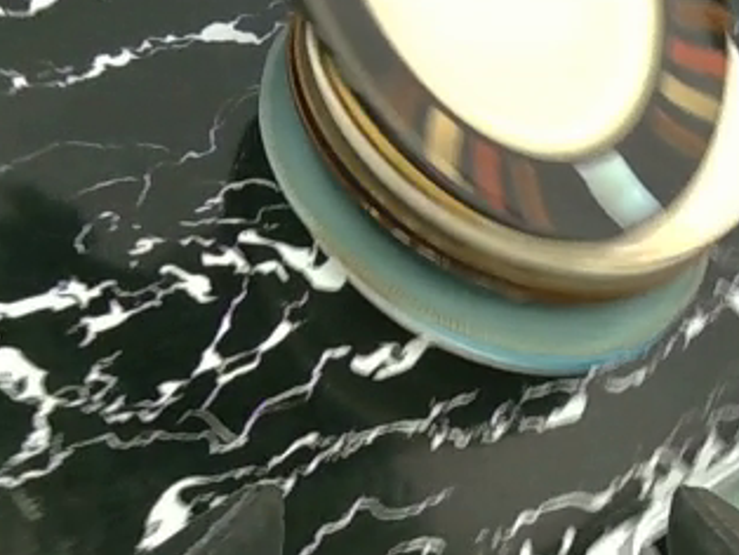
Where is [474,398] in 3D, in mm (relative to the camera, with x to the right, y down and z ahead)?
(47, 55, 412)

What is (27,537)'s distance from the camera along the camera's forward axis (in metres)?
0.33

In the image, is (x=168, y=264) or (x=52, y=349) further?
(x=168, y=264)

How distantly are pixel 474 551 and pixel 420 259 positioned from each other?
0.12 metres

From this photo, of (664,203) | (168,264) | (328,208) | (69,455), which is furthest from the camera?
(168,264)

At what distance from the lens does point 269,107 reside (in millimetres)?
399

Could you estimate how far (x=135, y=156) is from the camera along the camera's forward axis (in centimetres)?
41.7

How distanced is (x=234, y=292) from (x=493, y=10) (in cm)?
16.4

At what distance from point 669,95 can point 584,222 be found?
0.240 feet

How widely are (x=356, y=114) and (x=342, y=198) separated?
34 mm

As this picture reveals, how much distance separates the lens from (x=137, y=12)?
454 mm

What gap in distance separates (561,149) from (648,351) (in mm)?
186

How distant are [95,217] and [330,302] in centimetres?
10.2

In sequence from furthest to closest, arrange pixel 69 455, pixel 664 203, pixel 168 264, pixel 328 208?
pixel 168 264
pixel 328 208
pixel 69 455
pixel 664 203

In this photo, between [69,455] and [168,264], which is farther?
[168,264]

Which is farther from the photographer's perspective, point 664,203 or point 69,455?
point 69,455

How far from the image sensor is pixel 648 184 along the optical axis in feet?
1.10

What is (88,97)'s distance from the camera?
0.42 meters

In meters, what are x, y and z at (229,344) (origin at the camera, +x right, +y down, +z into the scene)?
(-0.057, 0.028, 0.389)

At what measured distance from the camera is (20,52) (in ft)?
1.39

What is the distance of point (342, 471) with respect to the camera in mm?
377

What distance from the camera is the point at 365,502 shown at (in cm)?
37.3

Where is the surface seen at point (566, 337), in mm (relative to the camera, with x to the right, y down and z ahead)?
(81, 25, 375)
